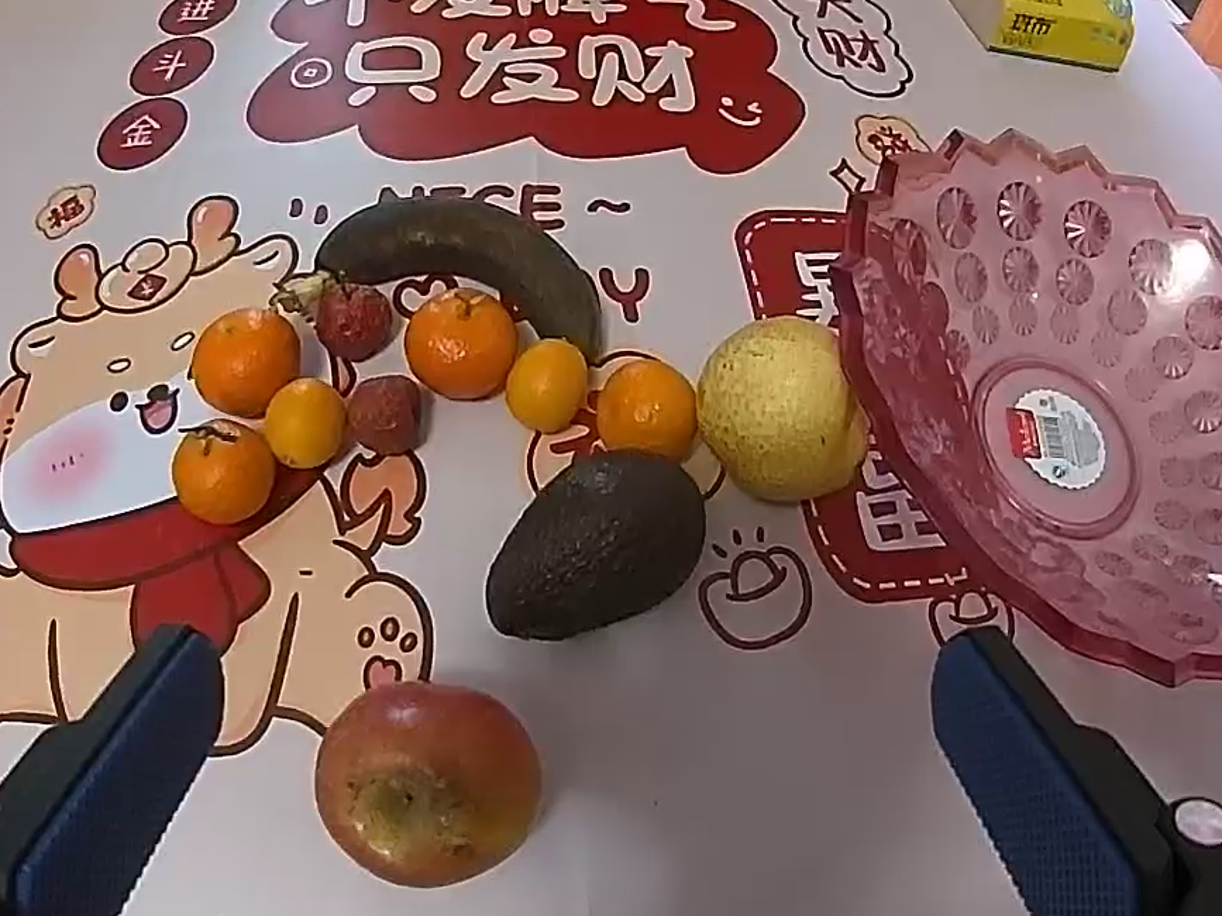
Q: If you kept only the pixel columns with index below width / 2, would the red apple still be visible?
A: Yes
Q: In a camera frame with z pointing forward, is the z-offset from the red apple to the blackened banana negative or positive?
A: Positive
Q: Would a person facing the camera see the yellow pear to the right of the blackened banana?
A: No
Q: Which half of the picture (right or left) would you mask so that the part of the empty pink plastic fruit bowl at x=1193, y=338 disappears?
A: Right
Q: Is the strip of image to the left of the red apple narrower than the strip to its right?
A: Yes
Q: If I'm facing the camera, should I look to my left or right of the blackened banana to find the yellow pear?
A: Left
